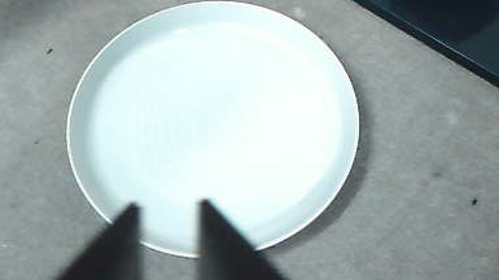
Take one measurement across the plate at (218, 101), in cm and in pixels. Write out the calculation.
Actual span ≈ 18.5 cm
Edges: (67, 144), (357, 110)
Apparent span = √((357 - 67)² + (144 - 110)²) = 292 px
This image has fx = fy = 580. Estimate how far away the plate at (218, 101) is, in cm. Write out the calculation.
Distance from the camera = focal length × actual span / apparent span = 580 × 18.5 / 292 = 36.7 cm
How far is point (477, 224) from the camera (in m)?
0.331
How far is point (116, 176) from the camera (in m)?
0.374
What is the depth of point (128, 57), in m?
0.420
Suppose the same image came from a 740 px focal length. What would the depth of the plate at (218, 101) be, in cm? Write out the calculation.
Distance from the camera = focal length × actual span / apparent span = 740 × 18.5 / 292 = 46.9 cm
